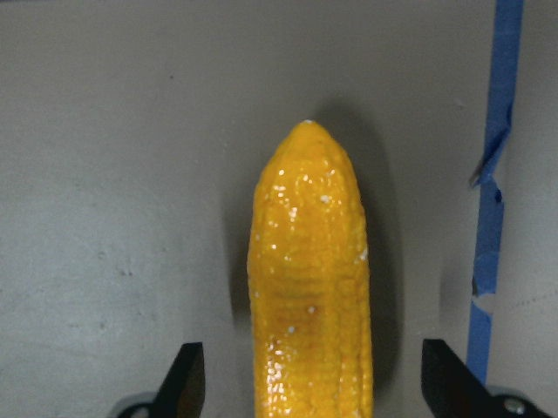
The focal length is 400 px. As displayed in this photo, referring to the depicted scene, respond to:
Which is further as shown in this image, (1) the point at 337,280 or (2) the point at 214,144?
(2) the point at 214,144

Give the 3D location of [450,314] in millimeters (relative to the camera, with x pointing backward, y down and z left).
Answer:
(-163, 44, -67)

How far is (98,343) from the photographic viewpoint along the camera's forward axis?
0.159m

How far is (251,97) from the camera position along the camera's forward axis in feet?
0.456

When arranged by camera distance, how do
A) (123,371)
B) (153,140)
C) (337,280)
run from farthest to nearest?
(123,371) → (153,140) → (337,280)

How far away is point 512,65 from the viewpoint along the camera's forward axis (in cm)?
14.1

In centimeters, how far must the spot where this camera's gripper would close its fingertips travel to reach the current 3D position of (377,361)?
2.9

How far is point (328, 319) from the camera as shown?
0.121 m

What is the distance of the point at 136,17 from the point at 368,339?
0.423ft

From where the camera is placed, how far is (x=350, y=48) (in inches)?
5.38

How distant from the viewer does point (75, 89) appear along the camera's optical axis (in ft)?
0.446

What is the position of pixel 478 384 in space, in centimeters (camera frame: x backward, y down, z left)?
(-11.5, 5.1, -5.6)

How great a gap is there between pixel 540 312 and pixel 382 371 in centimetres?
7.0

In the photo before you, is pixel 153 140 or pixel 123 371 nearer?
pixel 153 140

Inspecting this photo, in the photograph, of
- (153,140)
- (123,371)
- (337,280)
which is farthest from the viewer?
(123,371)

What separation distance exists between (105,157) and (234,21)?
6.5 cm

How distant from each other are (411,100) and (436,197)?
0.122 feet

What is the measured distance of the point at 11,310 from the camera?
15.4cm

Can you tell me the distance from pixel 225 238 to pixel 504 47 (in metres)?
0.120

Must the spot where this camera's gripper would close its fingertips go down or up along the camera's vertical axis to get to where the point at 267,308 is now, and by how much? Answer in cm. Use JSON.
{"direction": "up", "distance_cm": 2.9}

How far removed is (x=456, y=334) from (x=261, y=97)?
4.85 inches

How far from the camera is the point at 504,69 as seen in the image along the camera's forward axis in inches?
5.54

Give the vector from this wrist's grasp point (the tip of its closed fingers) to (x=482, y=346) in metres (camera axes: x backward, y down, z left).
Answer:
(-0.008, -0.002, -0.072)

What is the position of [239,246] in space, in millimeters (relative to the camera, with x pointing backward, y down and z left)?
(-152, 15, 17)

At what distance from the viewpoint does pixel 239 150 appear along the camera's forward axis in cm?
14.3

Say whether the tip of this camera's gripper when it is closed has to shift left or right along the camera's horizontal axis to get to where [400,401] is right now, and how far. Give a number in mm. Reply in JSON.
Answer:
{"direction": "right", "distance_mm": 39}
